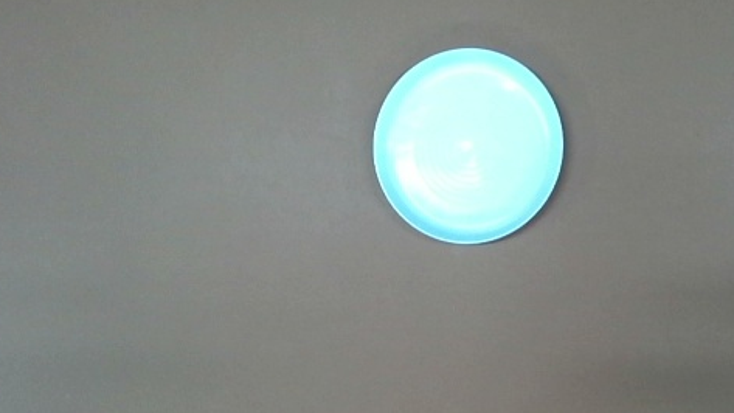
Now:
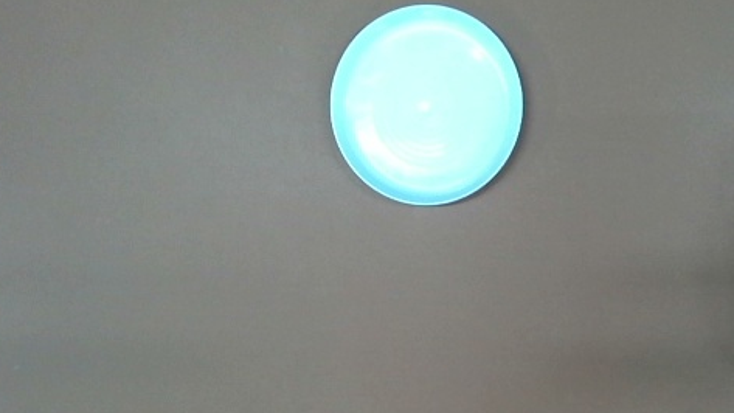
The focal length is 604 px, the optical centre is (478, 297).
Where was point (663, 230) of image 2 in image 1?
[705, 269]
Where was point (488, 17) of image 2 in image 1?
[530, 61]
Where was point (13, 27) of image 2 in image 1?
[80, 74]
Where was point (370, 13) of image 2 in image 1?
[415, 55]
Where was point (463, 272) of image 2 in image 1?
[502, 309]
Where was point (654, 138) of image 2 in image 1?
[695, 178]
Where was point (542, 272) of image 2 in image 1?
[581, 310]
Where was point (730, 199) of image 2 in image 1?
out of view
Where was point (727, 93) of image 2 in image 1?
out of view
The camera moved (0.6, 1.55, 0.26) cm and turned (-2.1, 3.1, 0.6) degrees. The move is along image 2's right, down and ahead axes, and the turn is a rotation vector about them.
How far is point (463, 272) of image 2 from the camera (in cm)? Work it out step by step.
Same point in image 1: (502, 309)
Lens distortion: small
Without the rotation = (502, 309) rotated by (2.1, -3.1, -0.6) degrees = (469, 287)
Disparity in y = 287 - 272 = 15 px
Pixels from centre = 287 - 297 = -10 px
Depth = (focal length * move down - pixels from centre * move ahead) / disparity = (604 * 1.55 - (-10) * 0.26) / 15 = (936.2 - (-2.6)) / 15 = 938.8 / 15 = 62.6 cm
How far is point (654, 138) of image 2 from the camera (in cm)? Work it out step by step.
Same point in image 1: (695, 178)
Lens distortion: small
Without the rotation = (695, 178) rotated by (2.1, -3.1, -0.6) degrees = (659, 155)
Disparity in y = 155 - 138 = 17 px
Pixels from centre = 155 - 297 = -142 px
Depth = (focal length * move down - pixels from centre * move ahead) / disparity = (604 * 1.55 - (-142) * 0.26) / 17 = (936.2 - (-36.92)) / 17 = 973.12 / 17 = 57.2 cm
